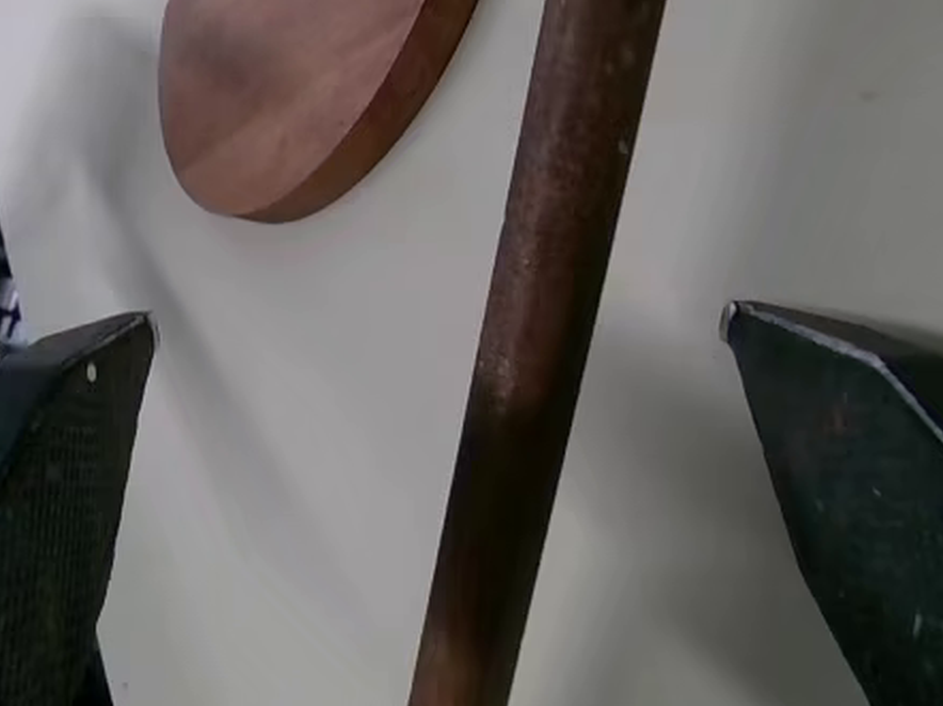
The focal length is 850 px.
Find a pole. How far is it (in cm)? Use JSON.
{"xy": [551, 259], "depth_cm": 7.8}
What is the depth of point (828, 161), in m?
0.099
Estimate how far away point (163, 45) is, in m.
0.247
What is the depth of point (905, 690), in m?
0.068
